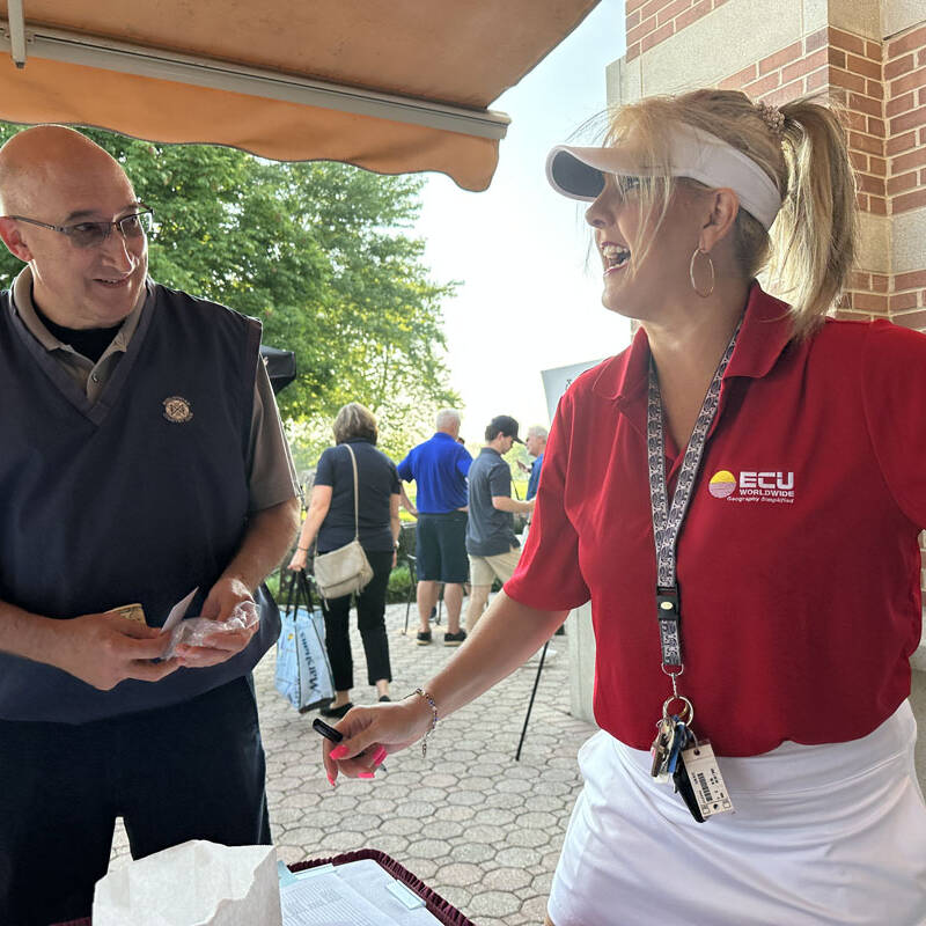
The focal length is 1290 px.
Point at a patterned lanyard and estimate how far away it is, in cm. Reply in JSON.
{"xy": [677, 509], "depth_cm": 130.9}
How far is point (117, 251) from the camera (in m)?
1.539
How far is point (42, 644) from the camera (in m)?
1.423
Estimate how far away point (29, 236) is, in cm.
154.4
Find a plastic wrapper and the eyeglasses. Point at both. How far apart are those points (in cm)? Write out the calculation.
Plastic wrapper: pixel (211, 627), depth ≈ 140.7 cm
Eyeglasses: pixel (101, 228), depth ≈ 154.6 cm
Gap across the image ≈ 48.9 cm
Depth gap = 154.6 - 140.7 = 13.9 cm
Total distance = √(gap across the image² + depth gap²) = √(48.9² + 13.9²) = 50.8 cm
